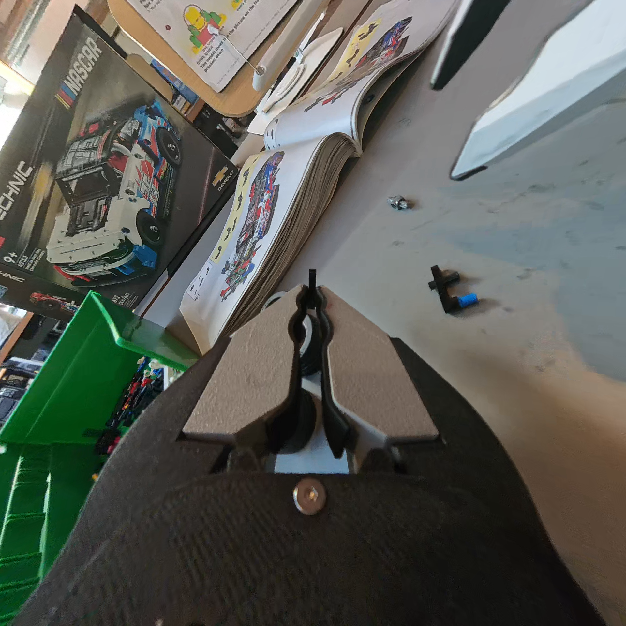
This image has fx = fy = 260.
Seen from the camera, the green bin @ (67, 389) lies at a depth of 34.9 centimetres.
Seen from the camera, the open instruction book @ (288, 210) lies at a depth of 24.3 centimetres.
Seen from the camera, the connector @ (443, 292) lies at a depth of 14.2 centimetres.
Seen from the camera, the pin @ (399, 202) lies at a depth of 19.3 centimetres.
